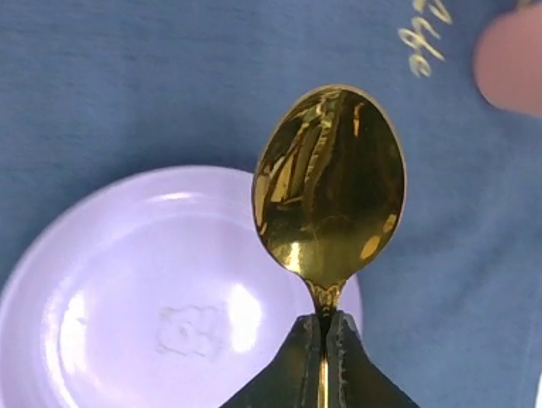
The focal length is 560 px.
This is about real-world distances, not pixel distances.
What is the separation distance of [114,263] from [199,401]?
0.332ft

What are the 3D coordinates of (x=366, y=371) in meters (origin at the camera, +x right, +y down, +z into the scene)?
(0.017, 0.030, 0.097)

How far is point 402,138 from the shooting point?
0.346 meters

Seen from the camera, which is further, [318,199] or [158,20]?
[158,20]

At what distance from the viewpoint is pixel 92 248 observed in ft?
0.937

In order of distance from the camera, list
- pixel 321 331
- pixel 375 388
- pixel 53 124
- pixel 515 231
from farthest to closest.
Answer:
pixel 515 231
pixel 53 124
pixel 321 331
pixel 375 388

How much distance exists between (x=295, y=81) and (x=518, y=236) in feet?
0.678

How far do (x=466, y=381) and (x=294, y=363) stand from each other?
353 mm

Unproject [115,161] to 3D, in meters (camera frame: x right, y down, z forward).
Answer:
(-0.078, -0.021, 0.291)

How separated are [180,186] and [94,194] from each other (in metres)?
0.042

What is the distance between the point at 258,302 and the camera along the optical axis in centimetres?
33.0

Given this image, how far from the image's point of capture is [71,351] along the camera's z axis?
11.62 inches

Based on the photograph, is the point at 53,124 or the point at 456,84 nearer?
the point at 53,124

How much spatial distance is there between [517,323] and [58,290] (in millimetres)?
329

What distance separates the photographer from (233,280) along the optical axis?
12.69 inches

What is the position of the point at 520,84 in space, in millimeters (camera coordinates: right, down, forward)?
(145, -70, 318)

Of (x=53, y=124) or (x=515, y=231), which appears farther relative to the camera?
(x=515, y=231)

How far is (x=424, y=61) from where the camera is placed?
1.122 ft

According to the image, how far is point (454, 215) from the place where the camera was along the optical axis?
371 millimetres

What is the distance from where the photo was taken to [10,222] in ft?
0.918

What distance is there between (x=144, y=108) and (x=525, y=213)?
0.276 metres

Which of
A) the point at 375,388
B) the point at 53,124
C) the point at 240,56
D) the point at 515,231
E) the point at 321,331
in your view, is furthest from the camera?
the point at 515,231

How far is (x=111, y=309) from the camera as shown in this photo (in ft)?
0.984
